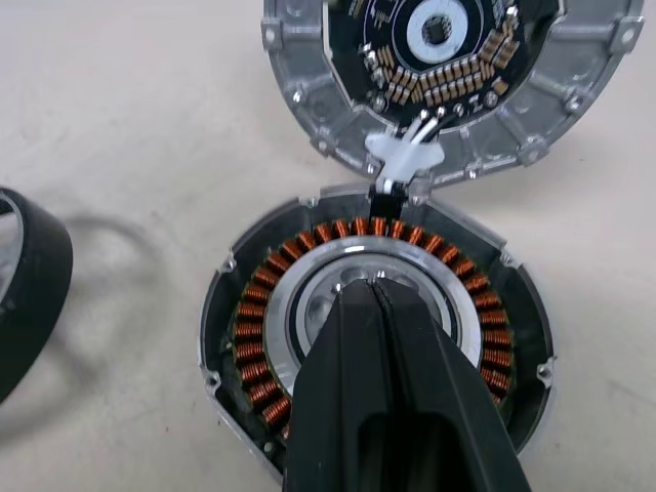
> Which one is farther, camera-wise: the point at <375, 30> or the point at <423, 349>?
The point at <375, 30>
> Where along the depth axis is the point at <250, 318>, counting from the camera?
Approx. 11.4 cm
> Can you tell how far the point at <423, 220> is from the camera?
Approx. 13.2 cm
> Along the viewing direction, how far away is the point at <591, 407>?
Approx. 11.9 cm
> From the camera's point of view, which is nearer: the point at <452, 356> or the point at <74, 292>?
The point at <452, 356>
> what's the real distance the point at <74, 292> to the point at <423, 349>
Approx. 13.1 cm
